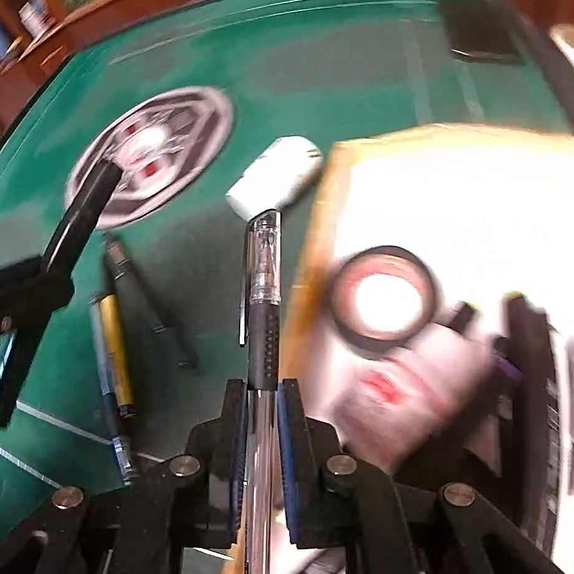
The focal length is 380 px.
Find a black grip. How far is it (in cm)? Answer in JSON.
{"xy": [262, 316], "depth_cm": 13.2}
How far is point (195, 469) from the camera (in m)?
0.075
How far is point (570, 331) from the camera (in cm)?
15.6
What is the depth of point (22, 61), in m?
1.132
